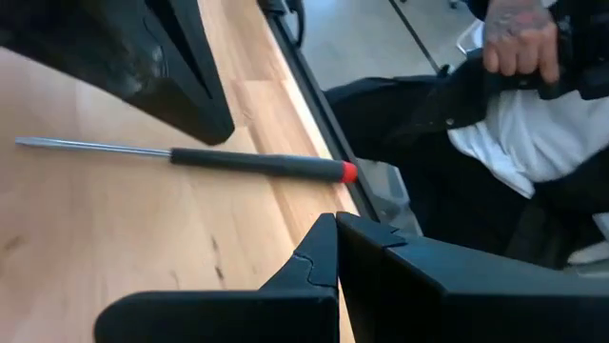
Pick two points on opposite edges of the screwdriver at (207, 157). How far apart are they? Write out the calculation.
Actual span ≈ 18.0 cm
Edge pixels: (19, 137), (357, 173)
Span in the image = sqrt((357 - 19)^2 + (173 - 137)^2) = 340 px
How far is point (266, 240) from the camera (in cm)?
16.9
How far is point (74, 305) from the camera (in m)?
0.12
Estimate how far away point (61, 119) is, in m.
0.15
